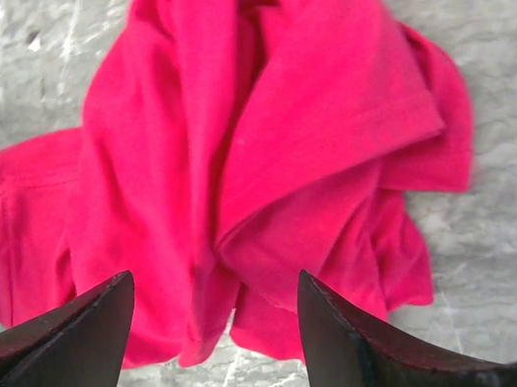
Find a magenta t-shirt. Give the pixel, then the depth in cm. (279, 148), 15.4 centimeters
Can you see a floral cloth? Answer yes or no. No.
